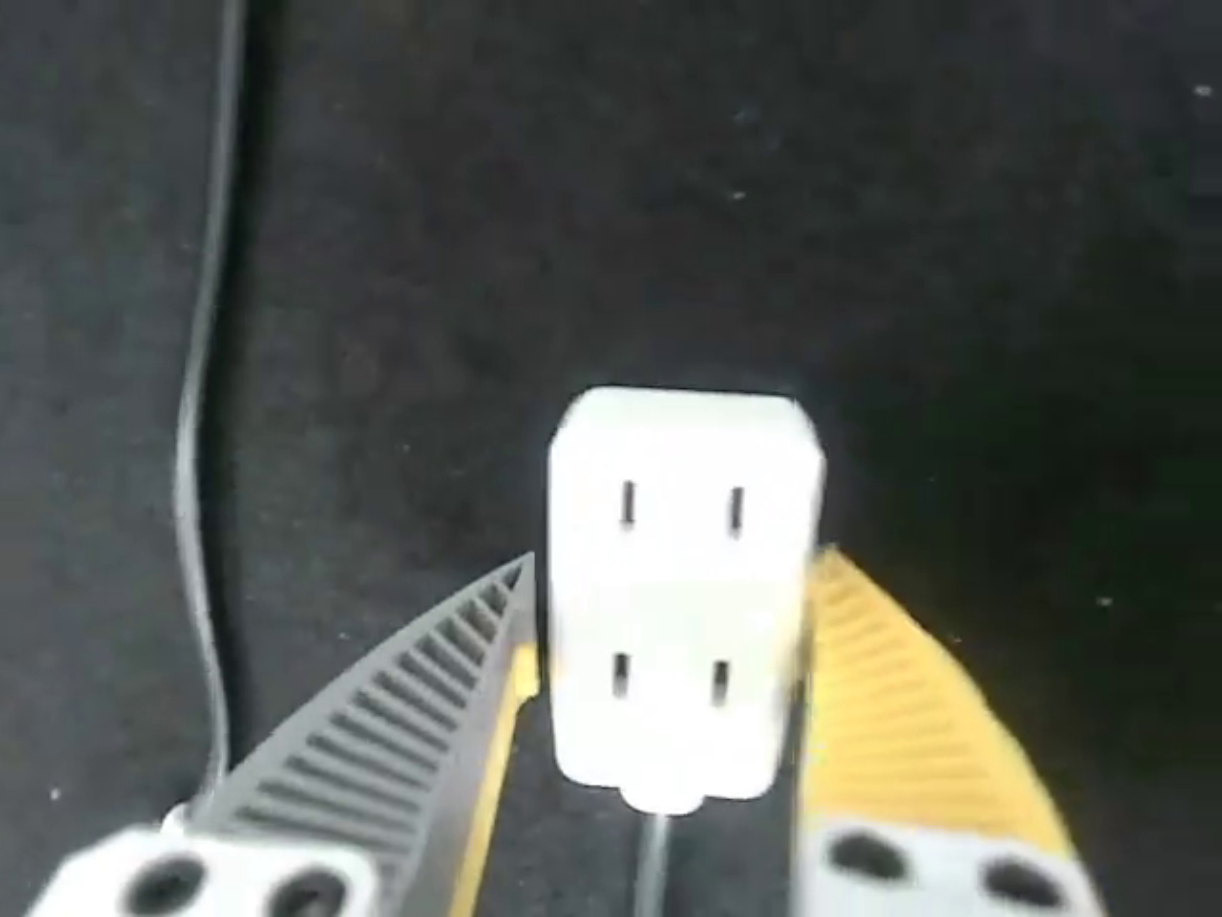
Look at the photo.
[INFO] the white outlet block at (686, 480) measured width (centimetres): 3.5
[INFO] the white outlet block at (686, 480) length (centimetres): 6.4
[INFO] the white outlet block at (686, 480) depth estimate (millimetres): 113
